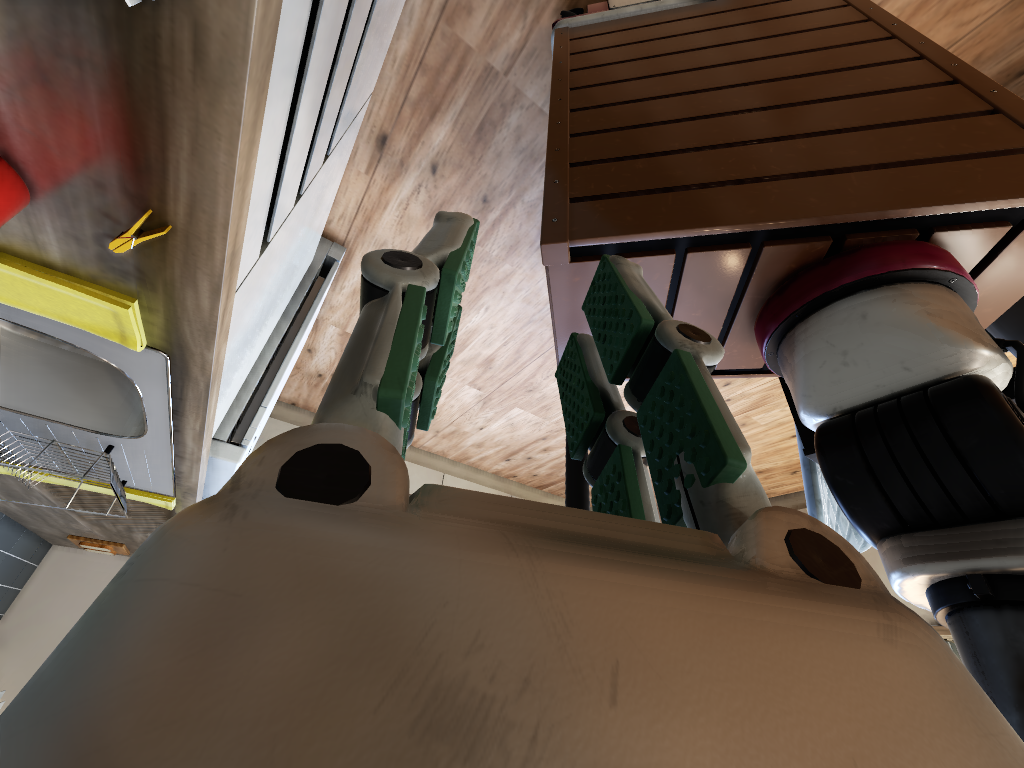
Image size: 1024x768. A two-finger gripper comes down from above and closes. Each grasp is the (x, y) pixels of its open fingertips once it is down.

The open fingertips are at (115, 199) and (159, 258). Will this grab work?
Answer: Yes

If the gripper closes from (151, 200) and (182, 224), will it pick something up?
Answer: No

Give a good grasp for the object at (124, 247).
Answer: [[115, 215], [158, 247]]

